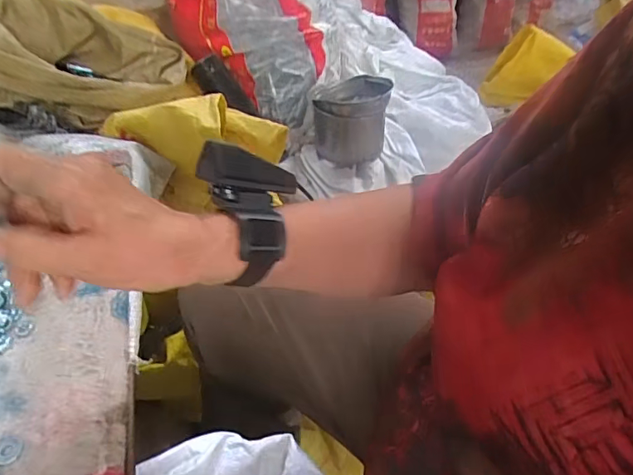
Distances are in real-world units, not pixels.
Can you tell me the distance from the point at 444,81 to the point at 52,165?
1.114 m

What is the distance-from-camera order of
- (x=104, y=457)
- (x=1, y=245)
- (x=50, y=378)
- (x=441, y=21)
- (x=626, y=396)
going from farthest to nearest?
(x=441, y=21), (x=50, y=378), (x=104, y=457), (x=1, y=245), (x=626, y=396)

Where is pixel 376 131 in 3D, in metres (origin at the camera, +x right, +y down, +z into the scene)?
(0.114, -0.197, 0.911)

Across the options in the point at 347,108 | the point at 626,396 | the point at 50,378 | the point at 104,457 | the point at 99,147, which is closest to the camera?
the point at 626,396

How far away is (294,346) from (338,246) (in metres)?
0.167

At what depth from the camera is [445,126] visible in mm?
1128

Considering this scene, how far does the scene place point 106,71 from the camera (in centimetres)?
82.5

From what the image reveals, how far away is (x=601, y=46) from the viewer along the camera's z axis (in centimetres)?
22.6

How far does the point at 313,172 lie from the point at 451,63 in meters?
1.981

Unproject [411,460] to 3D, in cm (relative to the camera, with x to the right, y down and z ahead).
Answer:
(6.2, 14.5, 30.2)

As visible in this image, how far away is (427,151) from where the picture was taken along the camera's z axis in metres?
1.151

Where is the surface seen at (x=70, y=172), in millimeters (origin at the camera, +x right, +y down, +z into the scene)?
(-129, -34, 270)

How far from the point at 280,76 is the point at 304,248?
0.689m

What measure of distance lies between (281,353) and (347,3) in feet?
4.074

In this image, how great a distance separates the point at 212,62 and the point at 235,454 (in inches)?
27.61

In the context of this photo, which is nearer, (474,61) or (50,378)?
(50,378)

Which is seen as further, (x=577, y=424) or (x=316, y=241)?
(x=316, y=241)

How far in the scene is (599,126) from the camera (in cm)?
21.7

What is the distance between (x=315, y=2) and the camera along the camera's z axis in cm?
98.3

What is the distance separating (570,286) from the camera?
8.35 inches

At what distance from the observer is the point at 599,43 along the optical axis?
0.225 m

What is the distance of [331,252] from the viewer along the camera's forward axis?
1.197ft

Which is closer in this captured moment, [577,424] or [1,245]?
[577,424]
